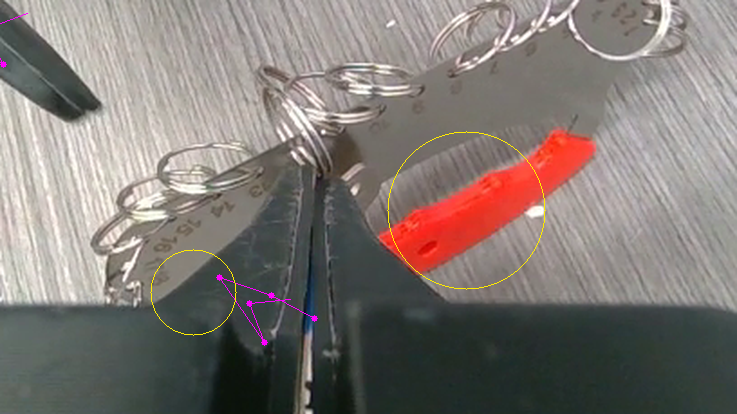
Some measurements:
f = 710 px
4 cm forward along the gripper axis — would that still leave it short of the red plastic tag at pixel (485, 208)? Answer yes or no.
No.
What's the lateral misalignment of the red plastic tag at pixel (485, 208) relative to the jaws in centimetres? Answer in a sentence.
The sideways correction needed to align the end effector with the red plastic tag at pixel (485, 208) is 4.8 cm right.
